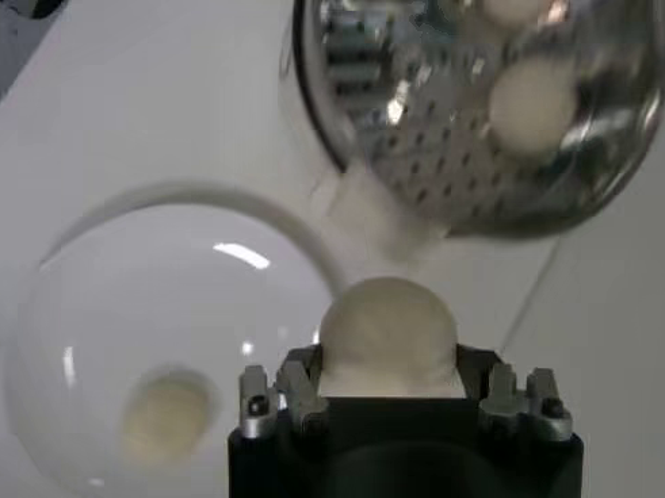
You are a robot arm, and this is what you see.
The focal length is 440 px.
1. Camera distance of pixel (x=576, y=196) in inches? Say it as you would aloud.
Fourteen inches.
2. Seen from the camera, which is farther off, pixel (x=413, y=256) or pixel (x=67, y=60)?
Pixel (x=413, y=256).
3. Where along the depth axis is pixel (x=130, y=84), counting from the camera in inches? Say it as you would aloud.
Seventeen inches.
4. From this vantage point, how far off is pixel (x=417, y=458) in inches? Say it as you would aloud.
Five inches.
